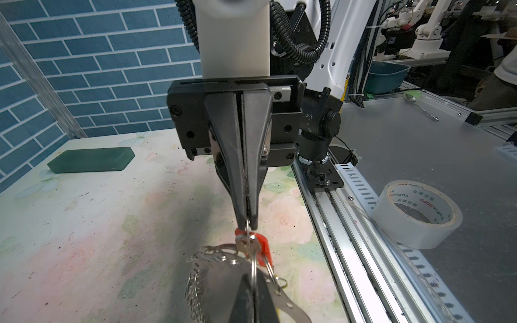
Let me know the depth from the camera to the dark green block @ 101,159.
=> Around 18.4 in
